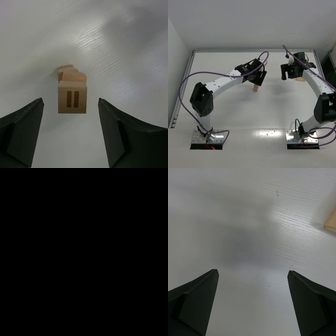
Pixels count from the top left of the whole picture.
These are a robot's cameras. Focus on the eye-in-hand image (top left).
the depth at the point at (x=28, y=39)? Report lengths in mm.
Around 260 mm.

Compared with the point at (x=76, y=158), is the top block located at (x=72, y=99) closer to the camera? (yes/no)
Yes.

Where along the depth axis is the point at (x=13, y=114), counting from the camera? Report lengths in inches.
It's 3.7 in away.

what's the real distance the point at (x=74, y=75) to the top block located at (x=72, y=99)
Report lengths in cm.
They're about 4.1 cm apart.

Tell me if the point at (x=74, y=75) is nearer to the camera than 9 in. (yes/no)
Yes.

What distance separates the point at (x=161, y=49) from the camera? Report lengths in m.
I'd say 0.286 m.

